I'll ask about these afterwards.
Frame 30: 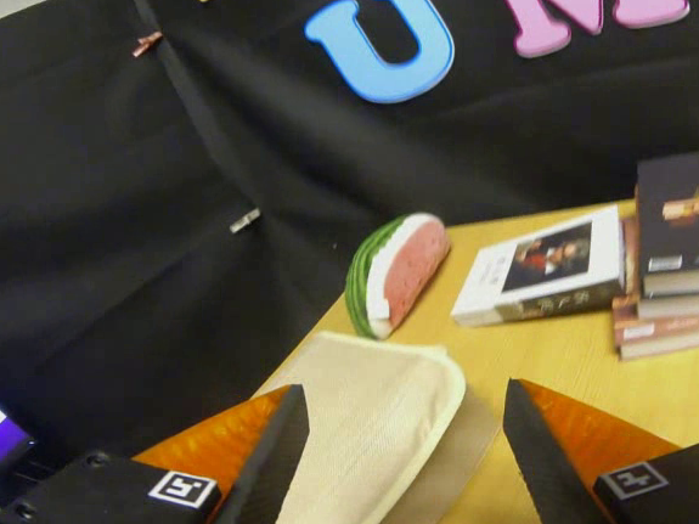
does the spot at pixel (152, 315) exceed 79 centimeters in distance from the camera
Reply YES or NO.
YES.
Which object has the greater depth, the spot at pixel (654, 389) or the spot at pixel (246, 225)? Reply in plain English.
The spot at pixel (246, 225), I'd say.
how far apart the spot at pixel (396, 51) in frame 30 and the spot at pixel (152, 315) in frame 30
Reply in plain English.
About 102.3 centimeters apart.
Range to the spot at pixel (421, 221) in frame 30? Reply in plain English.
Approximately 75.8 centimeters.
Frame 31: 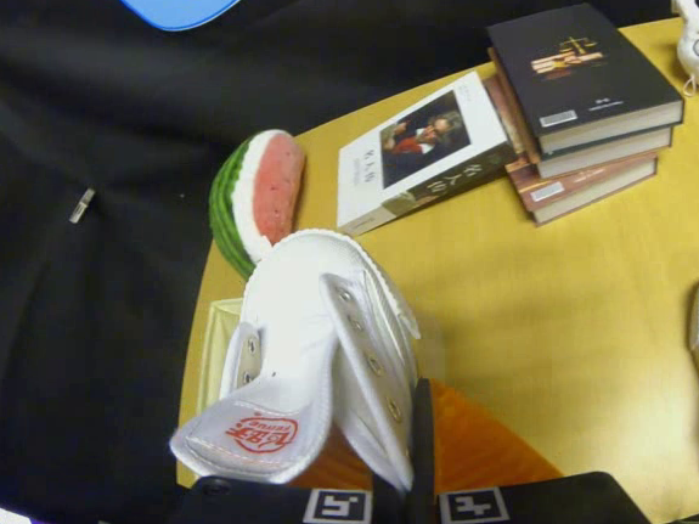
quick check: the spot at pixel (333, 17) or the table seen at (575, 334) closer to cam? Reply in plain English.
The closer one is the table seen at (575, 334).
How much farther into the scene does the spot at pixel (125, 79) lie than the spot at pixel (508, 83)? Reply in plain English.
About 30.2 centimeters further away.
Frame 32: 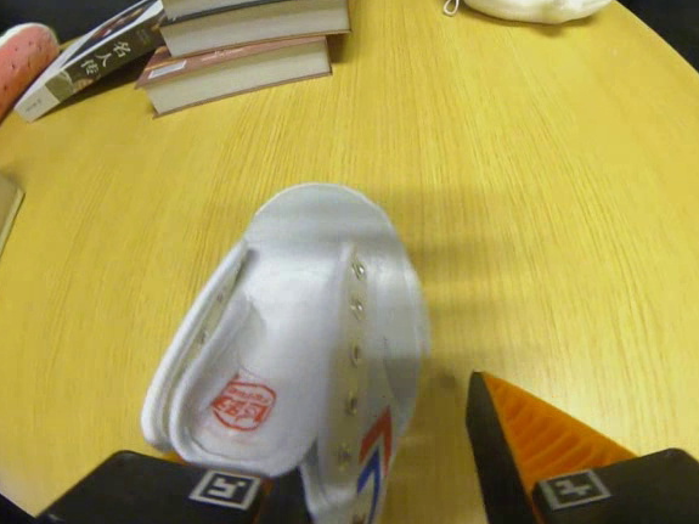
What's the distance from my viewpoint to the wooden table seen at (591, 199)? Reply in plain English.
It's roughly 21.1 centimeters from the lens.
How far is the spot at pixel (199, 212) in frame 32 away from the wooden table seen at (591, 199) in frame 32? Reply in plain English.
About 25.2 centimeters.
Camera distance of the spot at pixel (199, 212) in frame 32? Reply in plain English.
The depth is 25.1 centimeters.
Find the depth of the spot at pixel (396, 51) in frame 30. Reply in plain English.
75.6 centimeters or so.
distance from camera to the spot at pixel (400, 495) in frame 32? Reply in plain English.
Roughly 15.3 centimeters.
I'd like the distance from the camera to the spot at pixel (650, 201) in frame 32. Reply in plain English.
Roughly 20.2 centimeters.
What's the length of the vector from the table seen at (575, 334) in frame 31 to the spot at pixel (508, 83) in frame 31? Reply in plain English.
Roughly 34.1 centimeters in a straight line.
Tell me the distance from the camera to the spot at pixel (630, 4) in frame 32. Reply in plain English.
Estimated at 51.4 centimeters.
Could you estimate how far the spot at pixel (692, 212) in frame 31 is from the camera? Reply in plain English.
31.4 centimeters, roughly.
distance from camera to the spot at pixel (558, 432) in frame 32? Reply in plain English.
The camera is 9.6 centimeters from the spot at pixel (558, 432) in frame 32.
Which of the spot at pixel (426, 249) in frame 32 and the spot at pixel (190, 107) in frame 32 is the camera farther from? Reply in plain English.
The spot at pixel (190, 107) in frame 32 is the more distant one.
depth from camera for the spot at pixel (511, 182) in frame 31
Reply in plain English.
Close to 47.1 centimeters.
